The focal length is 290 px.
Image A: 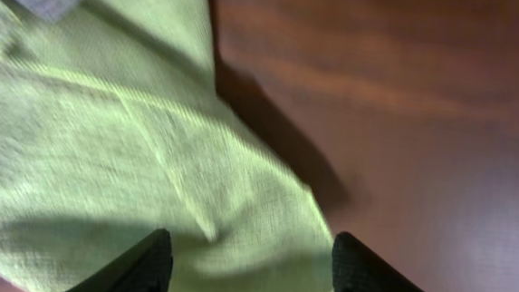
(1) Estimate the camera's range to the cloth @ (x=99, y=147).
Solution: 20.2 cm
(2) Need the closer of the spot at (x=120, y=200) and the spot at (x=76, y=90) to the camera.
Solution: the spot at (x=76, y=90)
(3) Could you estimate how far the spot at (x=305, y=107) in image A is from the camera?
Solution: 19.6 cm
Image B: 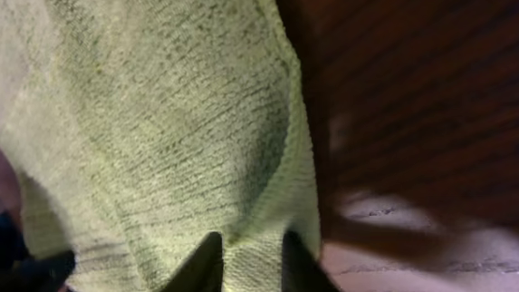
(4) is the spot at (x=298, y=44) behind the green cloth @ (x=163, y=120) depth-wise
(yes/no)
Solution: no
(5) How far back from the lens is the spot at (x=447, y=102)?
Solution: 6.4 cm
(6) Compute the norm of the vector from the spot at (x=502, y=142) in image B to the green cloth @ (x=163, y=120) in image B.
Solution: 10.1 cm
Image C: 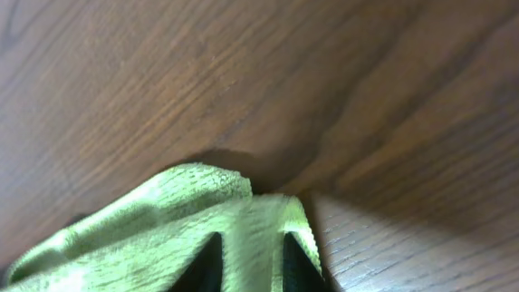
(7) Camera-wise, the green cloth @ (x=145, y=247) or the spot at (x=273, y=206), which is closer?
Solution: the spot at (x=273, y=206)
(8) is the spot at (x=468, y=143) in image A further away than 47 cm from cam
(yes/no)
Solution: no
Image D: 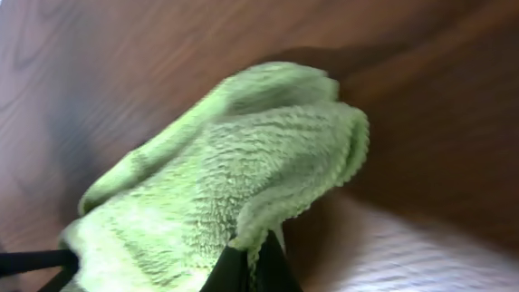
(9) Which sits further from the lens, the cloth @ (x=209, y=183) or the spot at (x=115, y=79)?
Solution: the spot at (x=115, y=79)
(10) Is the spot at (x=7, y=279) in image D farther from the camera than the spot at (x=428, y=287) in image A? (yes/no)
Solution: yes
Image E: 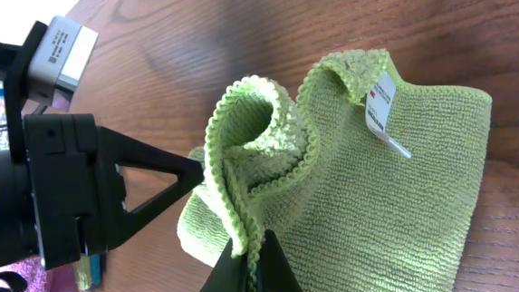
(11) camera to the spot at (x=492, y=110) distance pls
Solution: 13.9 cm
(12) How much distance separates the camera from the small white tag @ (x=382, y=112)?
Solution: 13.1 cm
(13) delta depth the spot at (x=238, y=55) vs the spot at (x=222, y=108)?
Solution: 15.5 cm
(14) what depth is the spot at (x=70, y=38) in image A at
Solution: 17.3 cm
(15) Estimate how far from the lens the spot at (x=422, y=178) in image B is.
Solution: 7.3 cm
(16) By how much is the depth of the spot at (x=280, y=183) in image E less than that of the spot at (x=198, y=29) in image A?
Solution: 7.9 cm
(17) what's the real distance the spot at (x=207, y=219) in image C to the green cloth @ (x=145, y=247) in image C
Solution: 4.8 cm
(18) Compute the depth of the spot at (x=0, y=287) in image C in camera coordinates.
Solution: 24.8 cm
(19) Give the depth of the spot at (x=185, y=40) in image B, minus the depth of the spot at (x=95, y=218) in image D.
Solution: -12.4 cm
